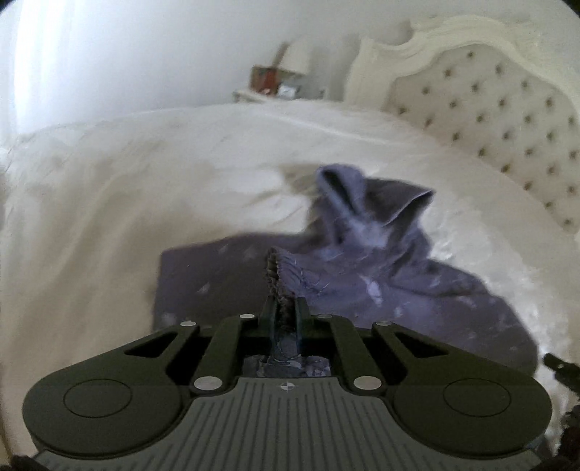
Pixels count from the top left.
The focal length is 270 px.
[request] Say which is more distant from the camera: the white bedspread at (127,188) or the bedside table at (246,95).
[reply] The bedside table
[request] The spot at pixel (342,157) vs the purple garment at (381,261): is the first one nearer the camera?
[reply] Nope
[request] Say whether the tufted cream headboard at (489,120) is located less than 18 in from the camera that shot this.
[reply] Nope
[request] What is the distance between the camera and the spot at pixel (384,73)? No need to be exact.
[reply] 117 cm
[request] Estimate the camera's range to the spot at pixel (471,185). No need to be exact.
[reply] 77 cm
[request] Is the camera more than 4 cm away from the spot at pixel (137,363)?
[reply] Yep
